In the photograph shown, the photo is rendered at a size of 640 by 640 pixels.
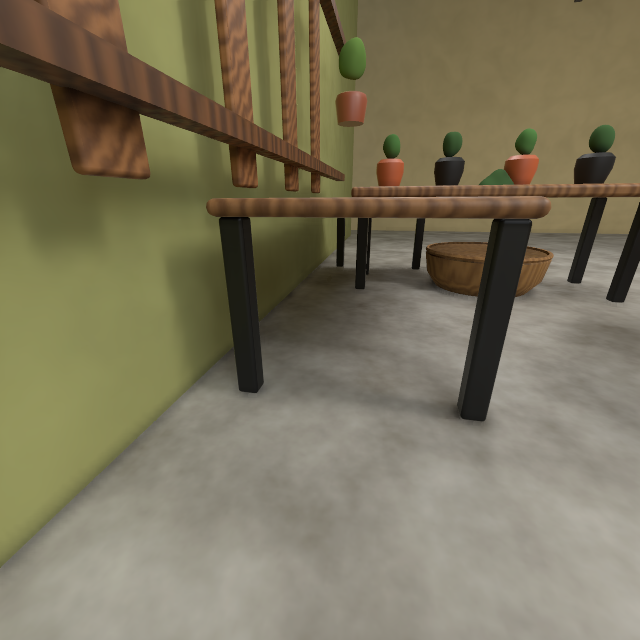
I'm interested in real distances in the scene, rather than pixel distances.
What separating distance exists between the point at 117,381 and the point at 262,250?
860 millimetres

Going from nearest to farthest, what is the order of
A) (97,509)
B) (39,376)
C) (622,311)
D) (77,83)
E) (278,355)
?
1. (77,83)
2. (39,376)
3. (97,509)
4. (278,355)
5. (622,311)

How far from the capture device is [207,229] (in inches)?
36.91

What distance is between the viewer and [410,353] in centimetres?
110.2

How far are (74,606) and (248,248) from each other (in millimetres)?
673

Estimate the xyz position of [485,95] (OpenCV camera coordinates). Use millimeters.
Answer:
(2412, -3272, 4472)

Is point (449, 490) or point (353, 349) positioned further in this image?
point (353, 349)

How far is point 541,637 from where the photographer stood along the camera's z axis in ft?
1.27

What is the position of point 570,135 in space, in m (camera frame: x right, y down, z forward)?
(3.623, -2.668, 4.437)

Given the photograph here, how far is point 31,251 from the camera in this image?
1.559 ft

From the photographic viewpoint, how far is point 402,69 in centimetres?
456.0

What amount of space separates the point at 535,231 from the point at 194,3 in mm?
5667

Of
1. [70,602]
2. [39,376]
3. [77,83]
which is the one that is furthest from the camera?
[39,376]

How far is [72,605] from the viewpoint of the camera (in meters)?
0.42

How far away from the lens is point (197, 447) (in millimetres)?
688

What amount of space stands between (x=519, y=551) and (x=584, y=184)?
169.4 cm

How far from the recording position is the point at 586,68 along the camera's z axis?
13.621 ft

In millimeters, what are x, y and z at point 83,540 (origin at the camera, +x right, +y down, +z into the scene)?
(-386, 360, 501)

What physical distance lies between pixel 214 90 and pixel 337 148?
7.895 feet

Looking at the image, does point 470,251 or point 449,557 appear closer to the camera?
point 449,557

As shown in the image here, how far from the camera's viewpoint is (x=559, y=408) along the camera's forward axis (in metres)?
0.81

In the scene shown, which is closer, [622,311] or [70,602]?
[70,602]

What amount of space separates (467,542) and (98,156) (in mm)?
810
